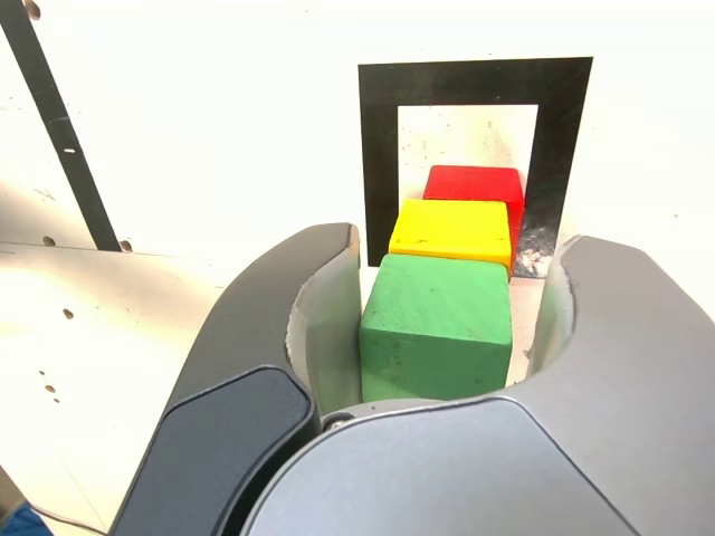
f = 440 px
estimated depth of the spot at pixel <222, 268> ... 27.9 centimeters
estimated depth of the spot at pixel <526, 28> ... 17.5 centimeters
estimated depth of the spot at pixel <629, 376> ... 6.2 centimeters
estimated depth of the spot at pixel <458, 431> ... 5.7 centimeters
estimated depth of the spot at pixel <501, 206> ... 16.5 centimeters
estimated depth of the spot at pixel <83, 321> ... 34.2 centimeters
